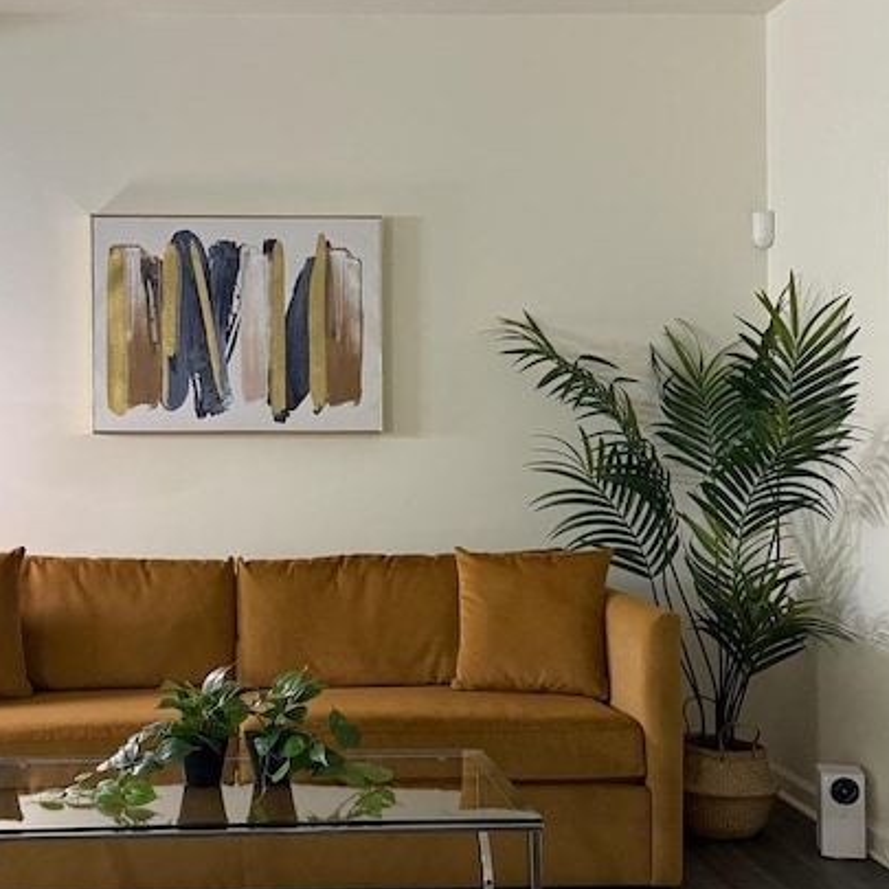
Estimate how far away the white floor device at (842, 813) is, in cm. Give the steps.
Opposite edges: (842, 765), (842, 861)
True size ~ 28.0 cm
Size in pixels = 861 - 765 = 96 px
Focal length ~ 1370 px
Depth = focal length * true size / size in pixels = 1370 * 28.0 / 96 = 399.6 cm
